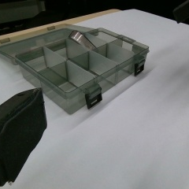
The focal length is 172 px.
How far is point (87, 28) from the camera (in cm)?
44.7
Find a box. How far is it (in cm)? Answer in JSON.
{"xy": [69, 106], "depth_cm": 22.7}
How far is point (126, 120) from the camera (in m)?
0.237
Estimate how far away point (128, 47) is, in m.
0.351
